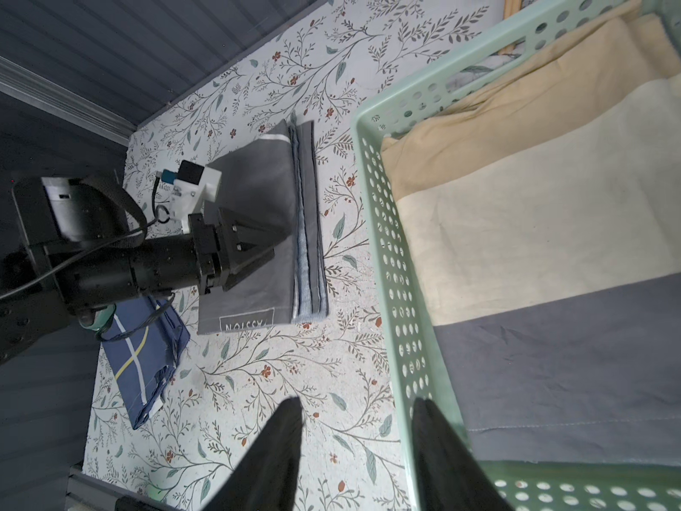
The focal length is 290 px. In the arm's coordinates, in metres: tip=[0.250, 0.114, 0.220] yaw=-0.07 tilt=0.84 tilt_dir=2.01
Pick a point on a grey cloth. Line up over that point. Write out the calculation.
Grey cloth: pixel (637, 373)
Going straight down, the gripper lands at: (457, 365)
Offset right in the picture ~ 0.111 m
Offset up in the picture ~ 0.001 m
Picture right, in the arm's axes = (cos(yaw), sin(yaw)) = (cos(-0.07), sin(-0.07)) = (0.998, -0.070)
Picture up, in the arm's axes = (-sin(yaw), cos(yaw)) = (0.070, 0.998)
Move = offset right * picture right + offset up * picture up = 0.111 * (0.998, -0.070) + 0.001 * (0.070, 0.998) = (0.111, -0.007) m
Goal = tip + move = (0.250, 0.114) + (0.111, -0.007) = (0.361, 0.107) m
Length of the move = sqrt(0.111**2 + (-0.007)**2) = 0.111 m
Already lined up (within 0.02 m)? 0.111 >= 0.02, so no
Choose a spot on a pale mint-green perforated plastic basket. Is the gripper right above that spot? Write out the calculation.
Pale mint-green perforated plastic basket: pixel (674, 490)
Going straight down, the gripper lands at: (457, 365)
Offset right in the picture ~ 0.120 m
Offset up in the picture ~ -0.063 m
Picture right, in the arm's axes = (cos(yaw), sin(yaw)) = (cos(-0.07), sin(-0.07)) = (0.998, -0.070)
Picture up, in the arm's axes = (-sin(yaw), cos(yaw)) = (0.070, 0.998)
Move = offset right * picture right + offset up * picture up = 0.120 * (0.998, -0.070) + (-0.063) * (0.070, 0.998) = (0.115, -0.071) m
Goal = tip + move = (0.250, 0.114) + (0.115, -0.071) = (0.365, 0.043) m
Length of the move = sqrt(0.115**2 + (-0.071)**2) = 0.135 m
Lined up (within 0.02 m)? 0.135 >= 0.02, so no
